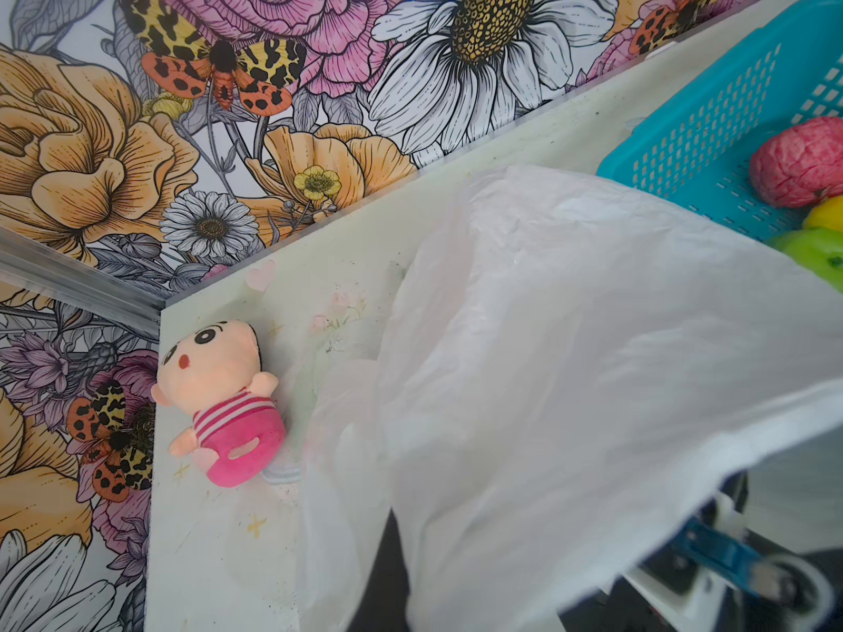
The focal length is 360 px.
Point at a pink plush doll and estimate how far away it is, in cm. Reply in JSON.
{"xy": [213, 380], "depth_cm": 38.9}
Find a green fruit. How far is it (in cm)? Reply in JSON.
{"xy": [824, 251], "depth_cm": 26.8}
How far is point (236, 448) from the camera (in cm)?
36.6
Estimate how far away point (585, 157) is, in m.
0.442
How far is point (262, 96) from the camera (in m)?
0.396
